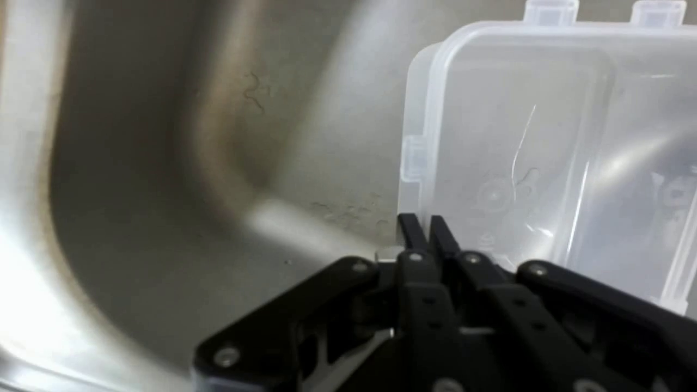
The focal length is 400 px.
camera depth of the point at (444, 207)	23.3 centimetres.
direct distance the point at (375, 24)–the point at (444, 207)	15.2 centimetres.
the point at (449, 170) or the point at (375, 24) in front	The point at (449, 170).
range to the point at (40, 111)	14.9 centimetres.
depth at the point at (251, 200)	34.8 centimetres.
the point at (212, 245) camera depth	31.6 centimetres.
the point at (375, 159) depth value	34.2 centimetres.
